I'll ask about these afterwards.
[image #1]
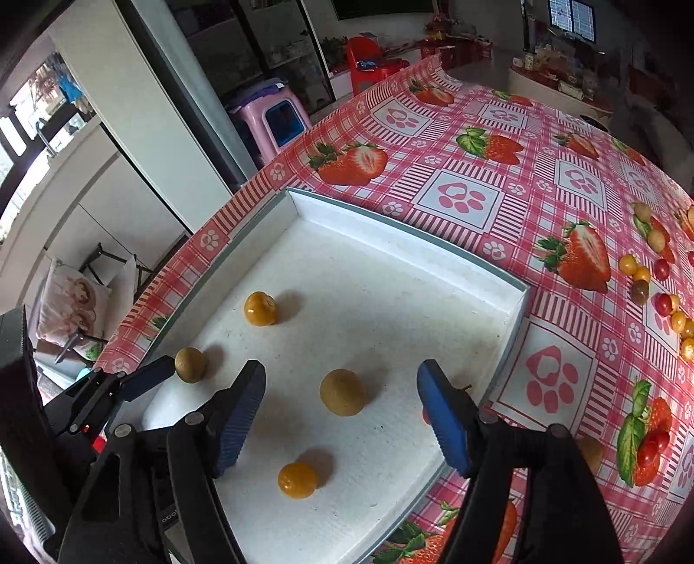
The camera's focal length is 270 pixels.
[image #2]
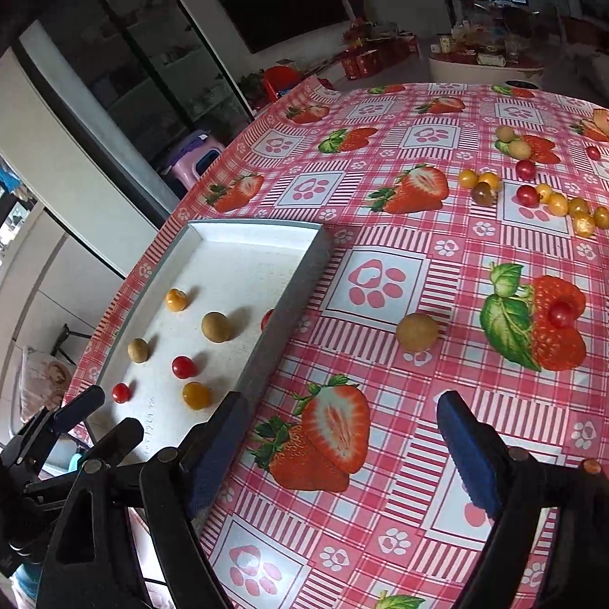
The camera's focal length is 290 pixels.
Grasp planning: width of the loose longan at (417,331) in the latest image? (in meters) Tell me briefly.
Just about 0.026 metres.
